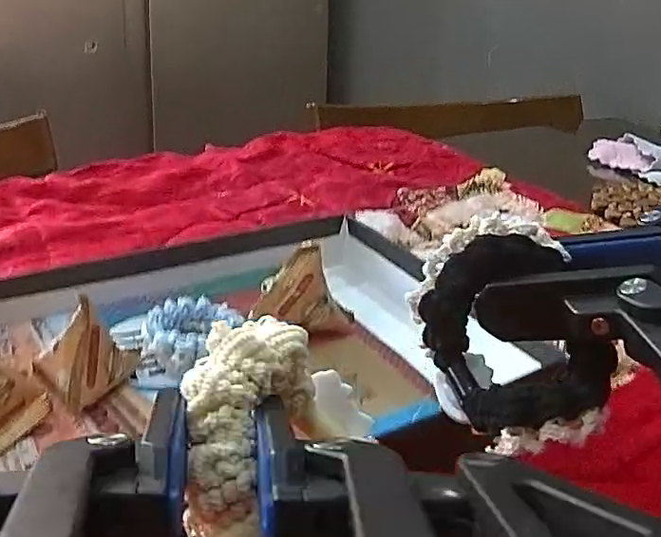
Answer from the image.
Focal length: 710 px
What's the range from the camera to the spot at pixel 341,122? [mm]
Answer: Close to 928 millimeters.
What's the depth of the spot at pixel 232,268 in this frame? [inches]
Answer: Its depth is about 18.7 inches.
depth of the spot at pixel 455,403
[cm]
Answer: Roughly 20.7 centimeters from the viewpoint.
